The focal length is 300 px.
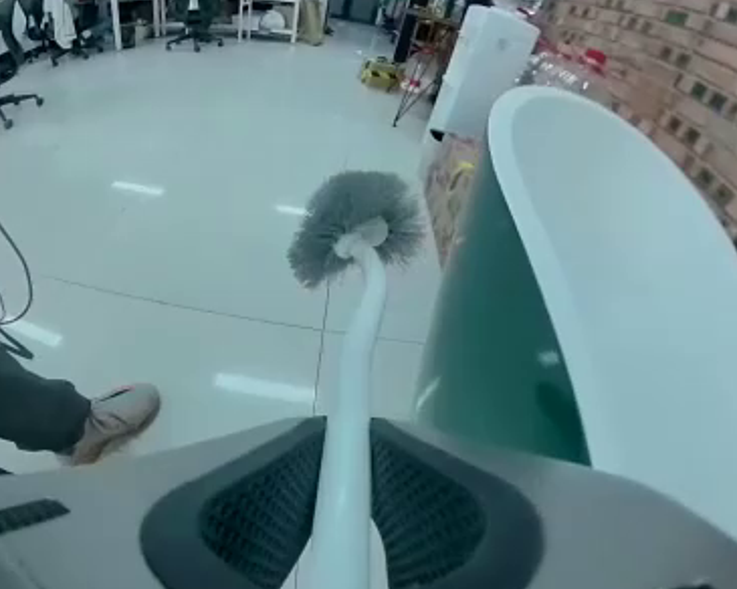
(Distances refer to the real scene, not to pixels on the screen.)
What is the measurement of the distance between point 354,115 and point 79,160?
1.63 m

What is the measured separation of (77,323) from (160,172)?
29.58 inches

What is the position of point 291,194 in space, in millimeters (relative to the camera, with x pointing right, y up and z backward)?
(-307, 399, -1151)

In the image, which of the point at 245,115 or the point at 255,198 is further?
the point at 245,115

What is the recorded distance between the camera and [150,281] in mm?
762

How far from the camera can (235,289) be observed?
822 mm

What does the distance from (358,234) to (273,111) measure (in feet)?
6.27

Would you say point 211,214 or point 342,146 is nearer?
point 211,214

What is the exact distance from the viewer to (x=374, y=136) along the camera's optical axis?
1690 millimetres

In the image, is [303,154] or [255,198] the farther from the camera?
[303,154]

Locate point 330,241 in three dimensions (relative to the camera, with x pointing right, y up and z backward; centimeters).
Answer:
(-2.3, 3.1, -17.6)

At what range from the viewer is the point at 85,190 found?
0.90m

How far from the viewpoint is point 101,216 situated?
2.780 feet

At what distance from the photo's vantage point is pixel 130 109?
1370 millimetres

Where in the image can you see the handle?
(348,410)

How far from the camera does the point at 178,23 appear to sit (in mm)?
2785

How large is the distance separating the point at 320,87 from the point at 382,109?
57.9cm

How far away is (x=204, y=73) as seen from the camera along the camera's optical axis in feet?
6.39
